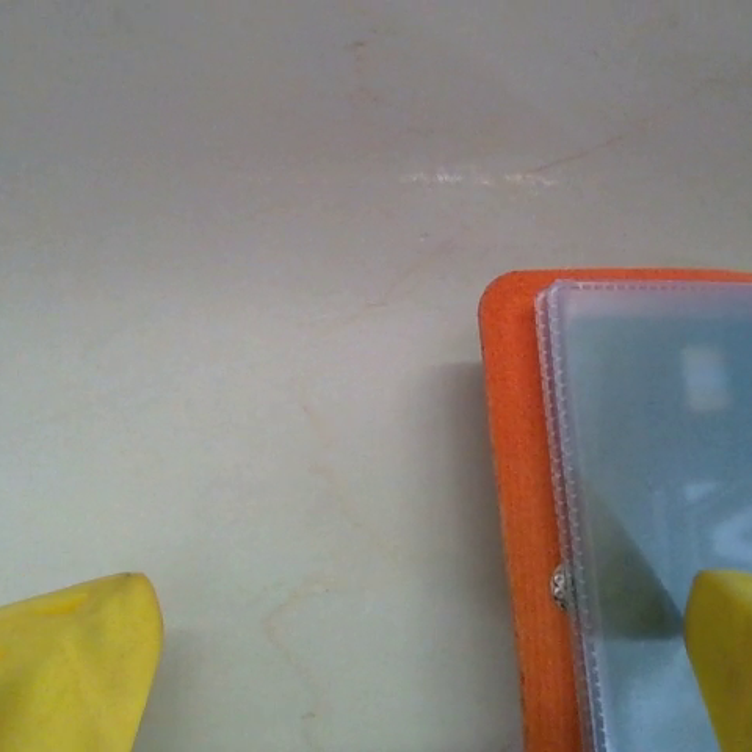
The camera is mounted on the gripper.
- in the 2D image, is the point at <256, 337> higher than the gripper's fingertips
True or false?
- True.
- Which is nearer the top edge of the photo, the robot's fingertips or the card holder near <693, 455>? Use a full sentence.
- The card holder near <693, 455> is closer to the top edge than the robot's fingertips.
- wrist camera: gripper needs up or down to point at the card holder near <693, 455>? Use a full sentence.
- To face the card holder near <693, 455> head-on, the arm should shift in its camera frame up.
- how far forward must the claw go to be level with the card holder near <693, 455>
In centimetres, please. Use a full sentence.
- Only counting the approach direction, the card holder near <693, 455> is forward of the fingertip plane by 1.7 cm.
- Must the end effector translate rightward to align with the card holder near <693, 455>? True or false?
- True
